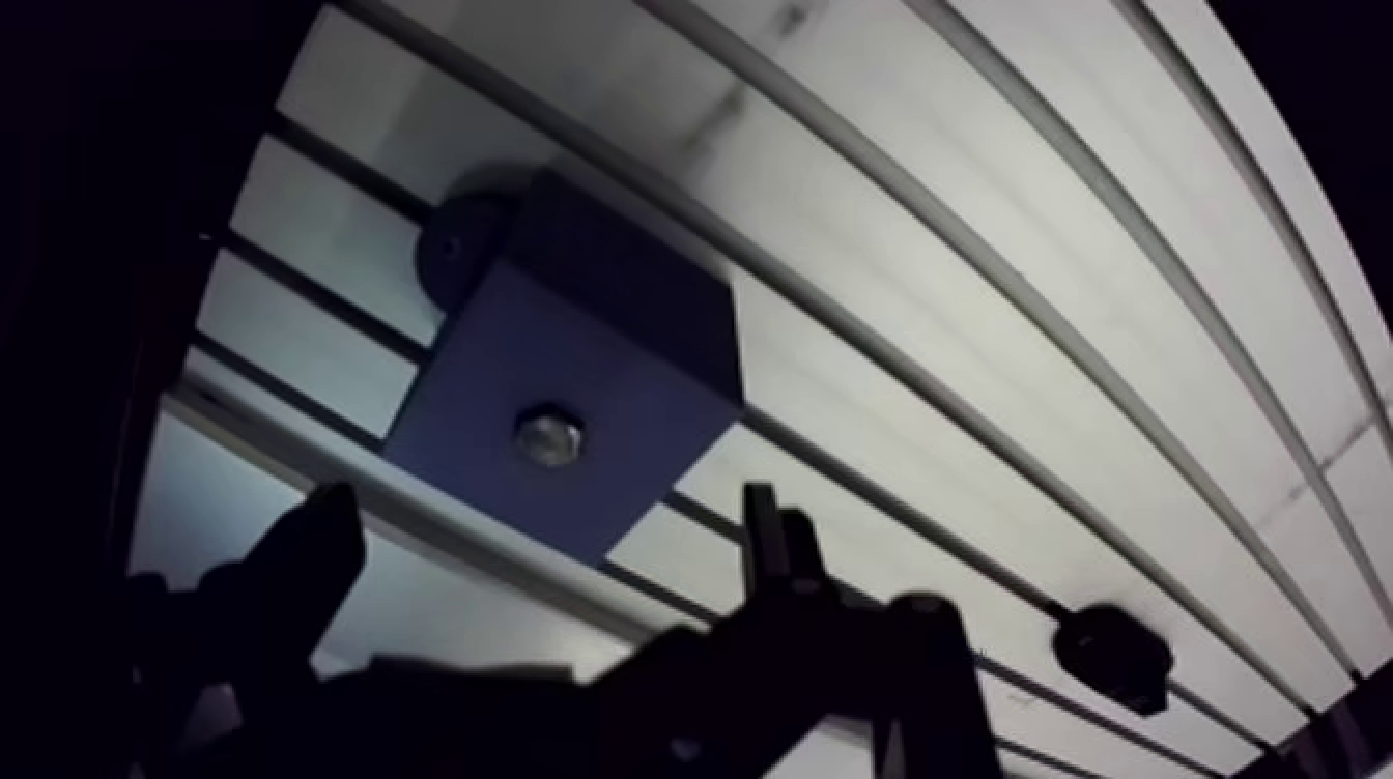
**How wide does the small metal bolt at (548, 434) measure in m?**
0.018 metres

